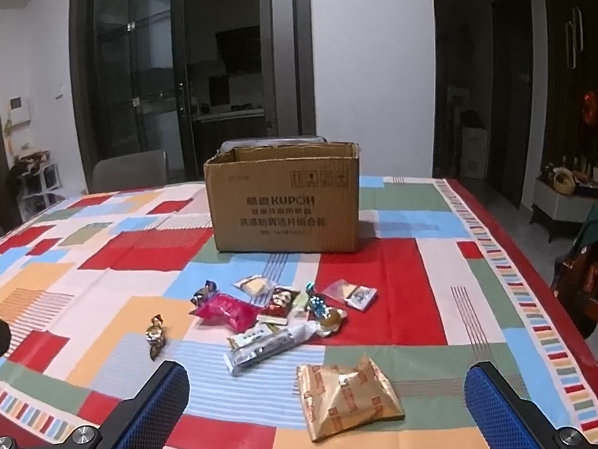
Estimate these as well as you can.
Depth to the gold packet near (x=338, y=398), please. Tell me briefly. Seen from the camera, the gold packet near (x=338, y=398) lies at a depth of 25.5cm.
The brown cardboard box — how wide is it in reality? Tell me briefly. Side to side, the width of the brown cardboard box is about 22.9cm.
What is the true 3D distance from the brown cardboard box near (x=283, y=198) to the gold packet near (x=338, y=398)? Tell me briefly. The distance from the brown cardboard box near (x=283, y=198) to the gold packet near (x=338, y=398) is 31.8cm.
